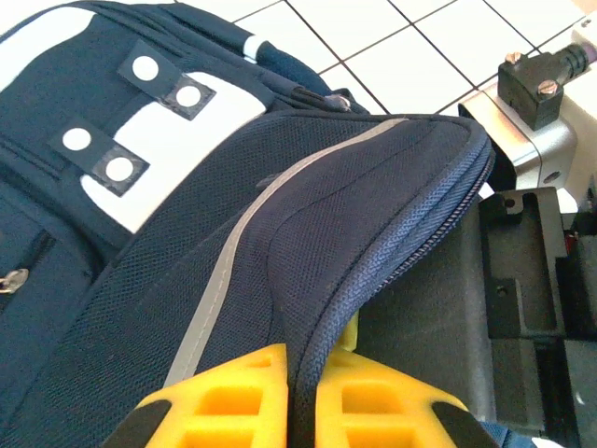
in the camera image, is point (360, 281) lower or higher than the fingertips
Point (360, 281) is higher in the camera image.
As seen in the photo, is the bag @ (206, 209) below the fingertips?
No.
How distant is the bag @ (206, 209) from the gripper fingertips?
11.3 cm in a straight line.
